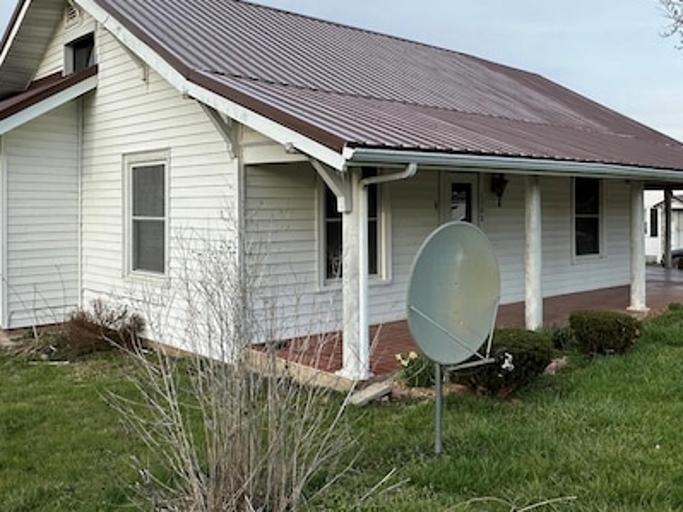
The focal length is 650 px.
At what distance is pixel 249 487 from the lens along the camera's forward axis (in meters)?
3.65

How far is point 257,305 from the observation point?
7.23 meters

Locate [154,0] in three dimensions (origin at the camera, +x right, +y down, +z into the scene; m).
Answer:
(-2.86, -3.91, 9.58)

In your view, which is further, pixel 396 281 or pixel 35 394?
pixel 396 281

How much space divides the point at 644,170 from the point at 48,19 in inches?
377

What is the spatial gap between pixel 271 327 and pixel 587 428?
266cm

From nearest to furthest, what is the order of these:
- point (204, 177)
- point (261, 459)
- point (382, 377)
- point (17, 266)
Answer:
point (261, 459) < point (382, 377) < point (204, 177) < point (17, 266)

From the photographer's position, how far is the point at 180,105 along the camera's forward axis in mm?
7906

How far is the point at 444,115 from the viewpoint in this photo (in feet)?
28.2

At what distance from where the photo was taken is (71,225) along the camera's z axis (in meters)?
9.75

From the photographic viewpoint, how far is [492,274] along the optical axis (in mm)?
4716

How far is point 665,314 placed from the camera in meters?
9.60

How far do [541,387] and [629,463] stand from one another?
1786 millimetres

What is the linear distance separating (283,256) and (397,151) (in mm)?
2752

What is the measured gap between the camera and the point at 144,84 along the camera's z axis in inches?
331

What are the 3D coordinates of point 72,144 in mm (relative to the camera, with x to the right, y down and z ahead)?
(-4087, -1695, 9623)

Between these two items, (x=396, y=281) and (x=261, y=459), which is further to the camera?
(x=396, y=281)

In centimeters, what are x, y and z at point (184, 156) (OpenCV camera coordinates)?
(-196, -124, 794)

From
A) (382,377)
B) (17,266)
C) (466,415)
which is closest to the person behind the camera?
(466,415)

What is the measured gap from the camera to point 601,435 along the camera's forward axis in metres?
4.80

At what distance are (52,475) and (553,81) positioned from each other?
17256 millimetres

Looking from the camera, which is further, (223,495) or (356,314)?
(356,314)

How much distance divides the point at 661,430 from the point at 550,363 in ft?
5.50
